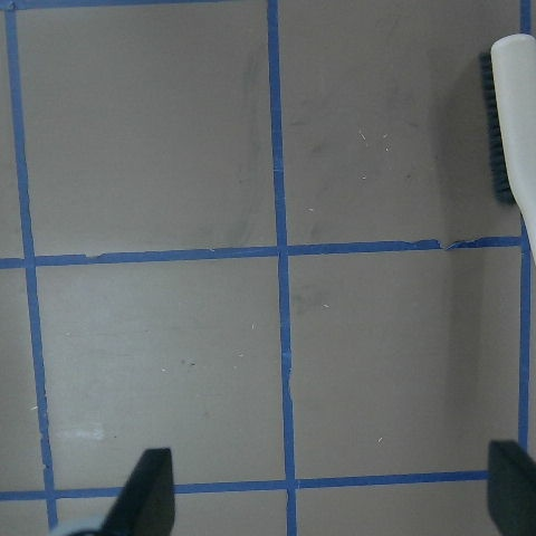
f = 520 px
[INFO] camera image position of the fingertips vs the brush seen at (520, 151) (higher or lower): lower
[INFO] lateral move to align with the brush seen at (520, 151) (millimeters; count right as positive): 185
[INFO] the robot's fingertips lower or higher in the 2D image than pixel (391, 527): higher
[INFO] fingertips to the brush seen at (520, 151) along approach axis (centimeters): 30.2
